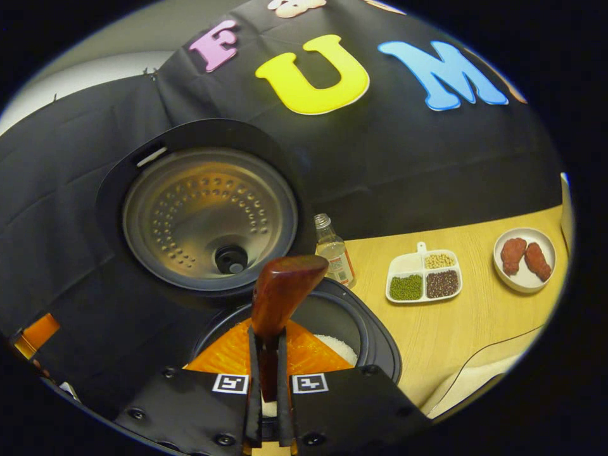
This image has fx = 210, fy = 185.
[request] Is pixel 248,351 farther from the camera than pixel 287,79, or is it the other way around?
[reply] I'd go with pixel 287,79.
[request] Please report the distance between the lens and pixel 339,95. In centimeters, please.
[reply] 46.5 cm from the camera.
[request] Check the photo: how much farther is pixel 130,113 than pixel 172,253? In centimeters, please.
[reply] Pixel 130,113 sits 44.5 cm further back.
[request] What's the camera depth reading for pixel 382,263? In centimeters, please.
[reply] 49.7 cm, roughly.
